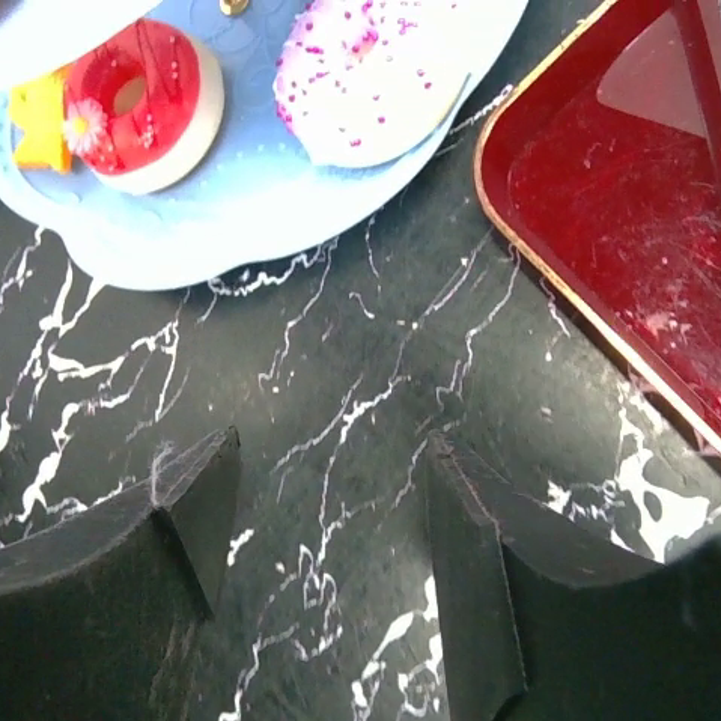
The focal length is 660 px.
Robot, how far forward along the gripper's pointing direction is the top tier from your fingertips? About 0.088 m.
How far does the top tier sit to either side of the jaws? From here, 0.083 m to the left.
